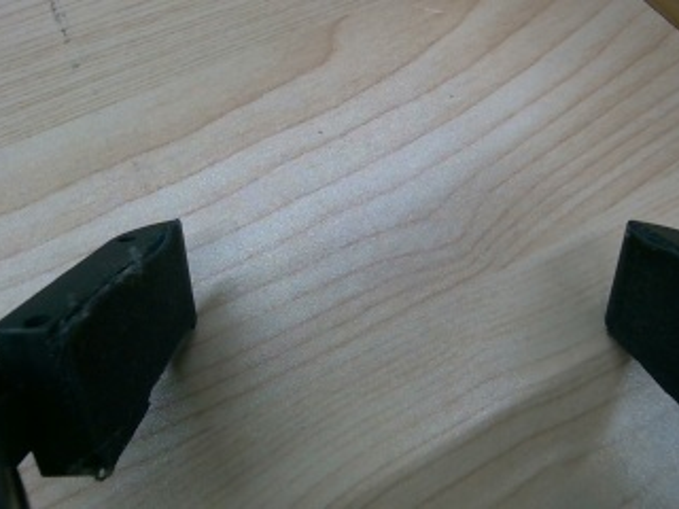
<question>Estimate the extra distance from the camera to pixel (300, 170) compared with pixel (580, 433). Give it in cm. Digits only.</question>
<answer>2.7</answer>
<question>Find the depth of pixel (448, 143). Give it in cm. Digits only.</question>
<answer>11.3</answer>
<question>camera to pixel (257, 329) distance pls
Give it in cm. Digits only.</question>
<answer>9.7</answer>
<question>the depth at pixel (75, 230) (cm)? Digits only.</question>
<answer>10.8</answer>
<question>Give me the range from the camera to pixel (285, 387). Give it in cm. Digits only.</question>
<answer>9.2</answer>
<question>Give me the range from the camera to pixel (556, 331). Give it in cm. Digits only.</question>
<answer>9.3</answer>
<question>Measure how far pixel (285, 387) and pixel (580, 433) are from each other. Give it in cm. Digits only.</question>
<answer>5.8</answer>
